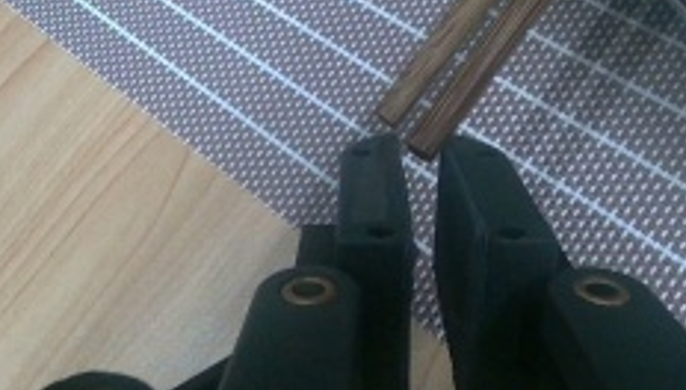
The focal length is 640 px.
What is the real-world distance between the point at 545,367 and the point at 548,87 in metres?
0.07

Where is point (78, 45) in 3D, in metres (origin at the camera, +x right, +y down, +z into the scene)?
(-0.067, -0.038, 0.163)

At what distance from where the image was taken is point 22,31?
6.66 inches

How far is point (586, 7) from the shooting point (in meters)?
0.13

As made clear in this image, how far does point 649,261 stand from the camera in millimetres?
115

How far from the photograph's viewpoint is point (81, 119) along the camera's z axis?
15.7 centimetres

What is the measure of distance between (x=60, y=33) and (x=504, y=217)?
0.13 meters

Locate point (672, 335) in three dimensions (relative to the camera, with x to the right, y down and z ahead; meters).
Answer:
(0.033, 0.014, 0.064)

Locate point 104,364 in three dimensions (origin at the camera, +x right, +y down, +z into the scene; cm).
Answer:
(-5.0, 3.6, 13.8)

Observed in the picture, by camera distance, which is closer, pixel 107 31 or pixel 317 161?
pixel 317 161

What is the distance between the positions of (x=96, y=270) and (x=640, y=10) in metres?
0.13

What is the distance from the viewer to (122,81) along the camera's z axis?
156 millimetres

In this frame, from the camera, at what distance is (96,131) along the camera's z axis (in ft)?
0.51

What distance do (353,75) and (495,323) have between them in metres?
0.08

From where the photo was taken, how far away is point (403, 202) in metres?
0.09

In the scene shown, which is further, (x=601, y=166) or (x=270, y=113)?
(x=270, y=113)

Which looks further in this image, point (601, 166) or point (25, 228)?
point (25, 228)

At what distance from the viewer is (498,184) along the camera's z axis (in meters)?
0.09

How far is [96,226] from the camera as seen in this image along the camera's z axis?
0.15 m

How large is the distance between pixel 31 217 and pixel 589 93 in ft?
0.42

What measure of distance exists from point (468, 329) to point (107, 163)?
10.3 centimetres
